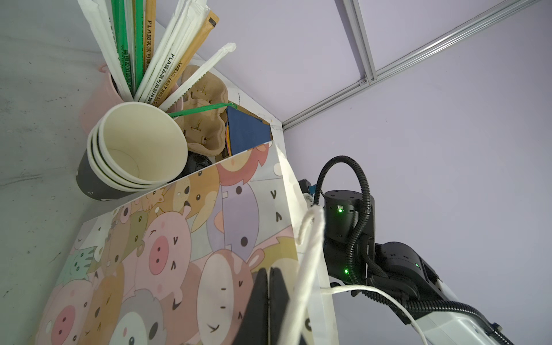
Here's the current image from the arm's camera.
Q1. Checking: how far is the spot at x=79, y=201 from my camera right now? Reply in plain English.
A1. The spot at x=79, y=201 sits 25.7 centimetres from the camera.

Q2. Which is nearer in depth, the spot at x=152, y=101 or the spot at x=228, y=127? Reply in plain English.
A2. The spot at x=152, y=101 and the spot at x=228, y=127 differ in depth, and the closer of them is the spot at x=152, y=101.

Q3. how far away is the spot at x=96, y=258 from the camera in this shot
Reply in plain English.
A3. Seen from the camera, the spot at x=96, y=258 lies at a depth of 19.2 centimetres.

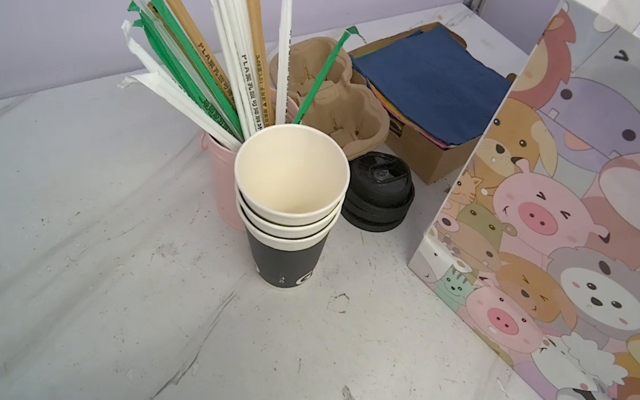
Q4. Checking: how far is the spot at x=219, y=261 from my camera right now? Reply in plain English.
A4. The spot at x=219, y=261 sits 38.3 centimetres from the camera.

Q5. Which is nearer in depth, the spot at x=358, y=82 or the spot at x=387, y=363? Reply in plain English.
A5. The spot at x=358, y=82 and the spot at x=387, y=363 differ in depth, and the closer of them is the spot at x=387, y=363.

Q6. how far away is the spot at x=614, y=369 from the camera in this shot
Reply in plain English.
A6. Seen from the camera, the spot at x=614, y=369 lies at a depth of 26.7 centimetres.

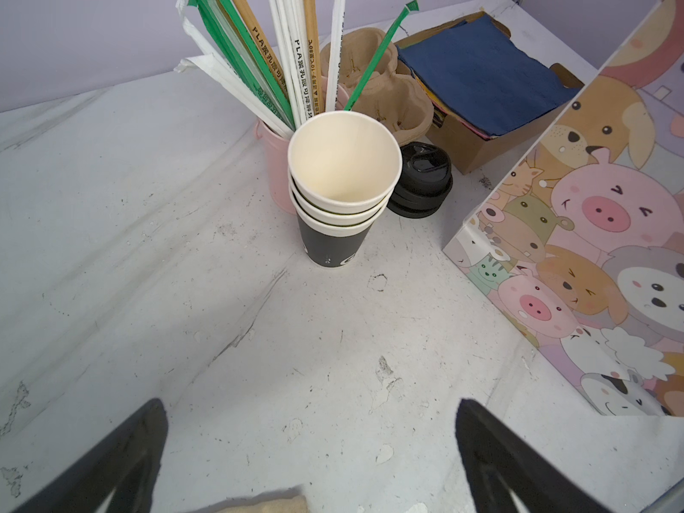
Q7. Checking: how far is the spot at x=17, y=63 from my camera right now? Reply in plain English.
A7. The spot at x=17, y=63 sits 36.9 centimetres from the camera.

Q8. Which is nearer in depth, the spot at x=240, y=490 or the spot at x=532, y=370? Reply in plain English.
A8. The spot at x=240, y=490 and the spot at x=532, y=370 differ in depth, and the closer of them is the spot at x=240, y=490.

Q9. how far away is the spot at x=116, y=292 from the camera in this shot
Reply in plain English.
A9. Seen from the camera, the spot at x=116, y=292 lies at a depth of 29.5 centimetres.

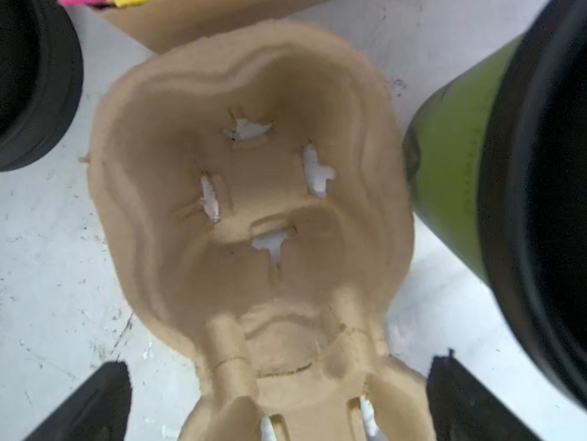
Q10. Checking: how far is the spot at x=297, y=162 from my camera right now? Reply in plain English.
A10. The spot at x=297, y=162 sits 16.1 centimetres from the camera.

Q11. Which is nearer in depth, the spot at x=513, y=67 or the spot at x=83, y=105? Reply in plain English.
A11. The spot at x=513, y=67 and the spot at x=83, y=105 differ in depth, and the closer of them is the spot at x=513, y=67.

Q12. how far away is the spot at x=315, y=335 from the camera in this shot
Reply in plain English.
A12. Seen from the camera, the spot at x=315, y=335 lies at a depth of 13.6 centimetres.

